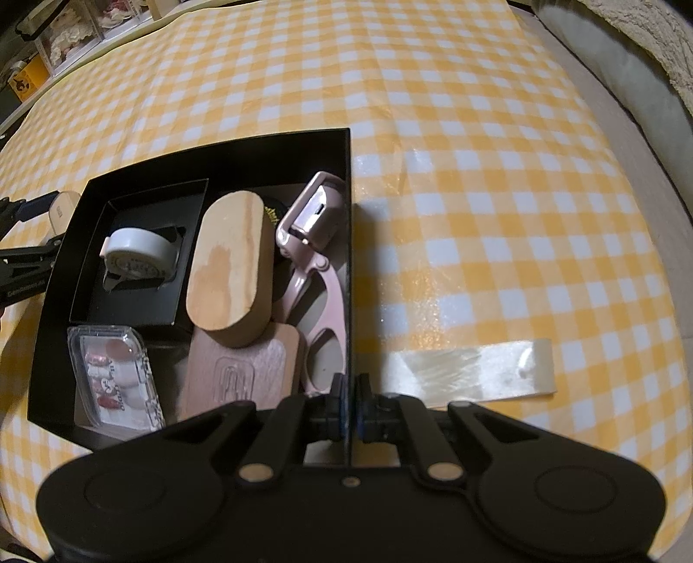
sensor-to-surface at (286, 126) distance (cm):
23.8
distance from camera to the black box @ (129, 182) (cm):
17.5
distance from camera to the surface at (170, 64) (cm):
27.9
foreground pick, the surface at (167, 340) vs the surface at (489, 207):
surface at (167, 340)
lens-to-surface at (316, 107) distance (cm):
24.4
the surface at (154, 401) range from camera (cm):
15.6
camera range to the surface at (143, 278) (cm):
17.6
